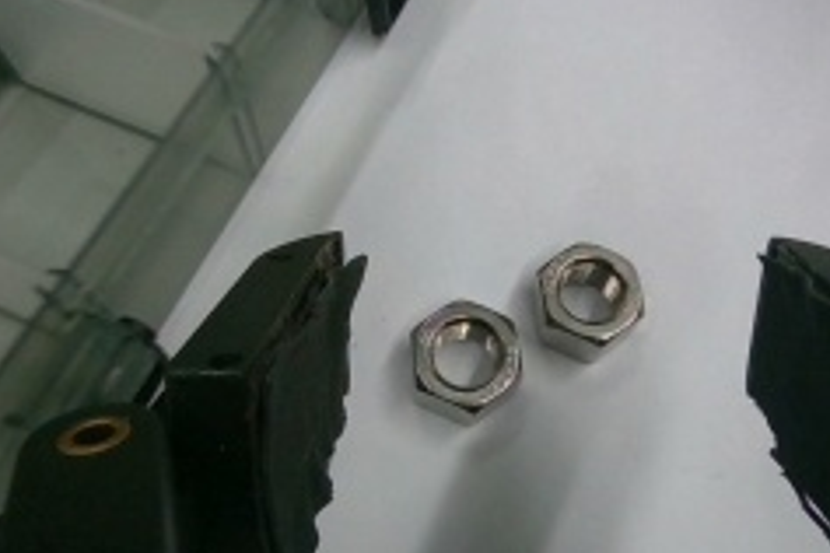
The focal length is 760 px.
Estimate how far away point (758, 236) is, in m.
0.177
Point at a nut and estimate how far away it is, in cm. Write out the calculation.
Position in the image: (593, 271)
Opposite edges: (544, 341), (626, 259)
Size in pixels = sqrt((626 - 544)**2 + (341 - 259)**2) = 116 px
True size ~ 2.4 cm
Distance = focal length * true size / size in pixels = 760 * 2.4 / 116 = 15.7 cm
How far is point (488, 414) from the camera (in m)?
0.153
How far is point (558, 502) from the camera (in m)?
0.148
